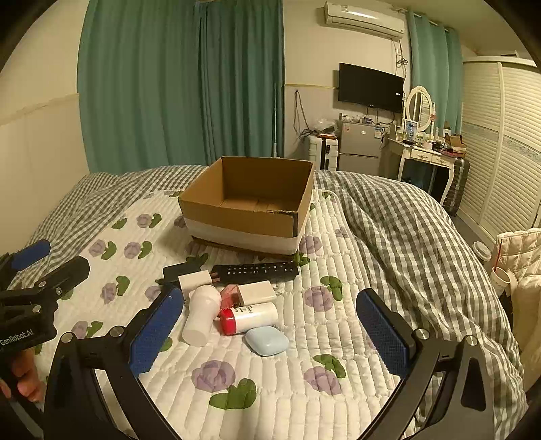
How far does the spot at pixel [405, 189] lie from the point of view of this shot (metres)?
0.41 metres.
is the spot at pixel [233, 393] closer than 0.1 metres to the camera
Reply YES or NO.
NO.
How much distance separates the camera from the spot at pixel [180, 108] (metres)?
1.59 metres.
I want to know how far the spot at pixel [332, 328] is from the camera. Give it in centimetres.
25 centimetres.
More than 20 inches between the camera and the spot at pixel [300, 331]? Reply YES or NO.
NO.
